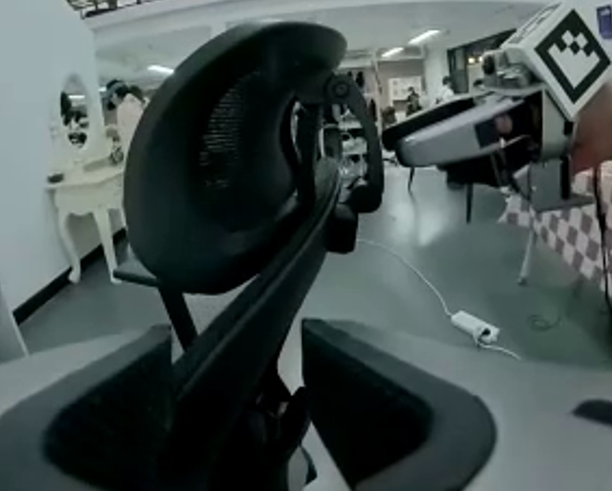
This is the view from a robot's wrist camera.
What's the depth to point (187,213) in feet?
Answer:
0.5
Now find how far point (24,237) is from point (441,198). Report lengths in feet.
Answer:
12.3
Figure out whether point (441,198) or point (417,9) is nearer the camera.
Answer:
point (441,198)
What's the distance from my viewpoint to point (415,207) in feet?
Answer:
11.0
